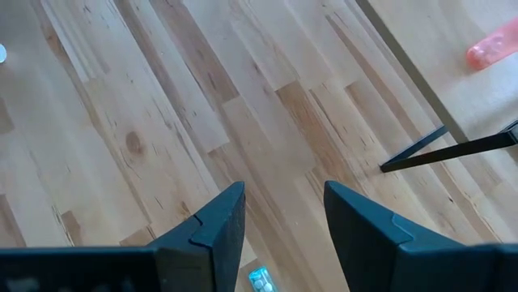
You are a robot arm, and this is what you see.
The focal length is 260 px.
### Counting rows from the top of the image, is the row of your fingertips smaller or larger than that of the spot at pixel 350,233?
smaller

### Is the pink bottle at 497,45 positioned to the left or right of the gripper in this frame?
right

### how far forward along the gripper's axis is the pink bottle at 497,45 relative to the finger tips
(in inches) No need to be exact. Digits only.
5

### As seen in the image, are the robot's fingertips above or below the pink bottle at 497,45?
below

